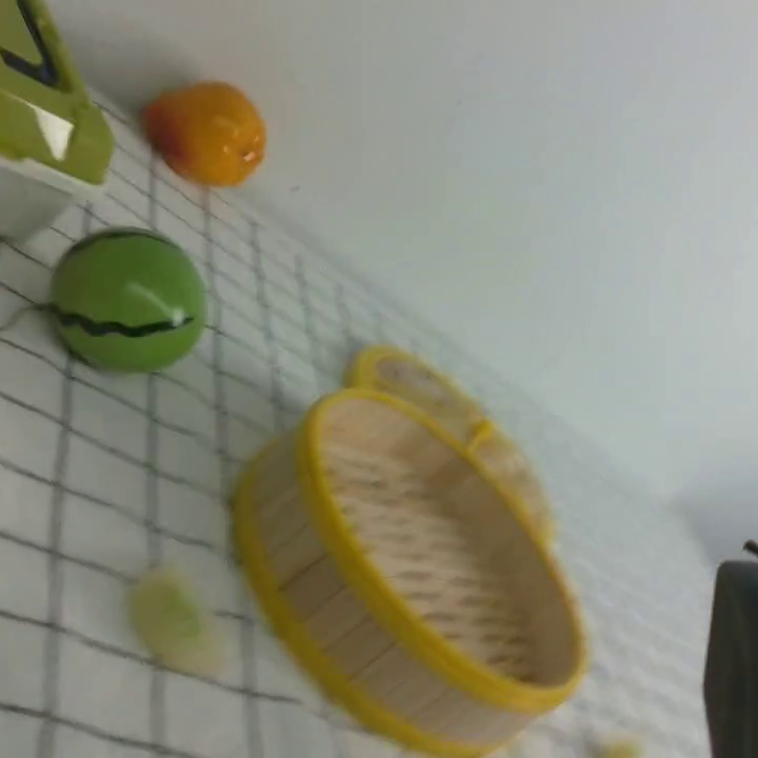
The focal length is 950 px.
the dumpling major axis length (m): 0.052
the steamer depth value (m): 0.469
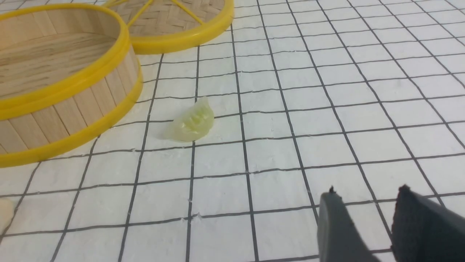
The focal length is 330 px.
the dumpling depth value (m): 0.318
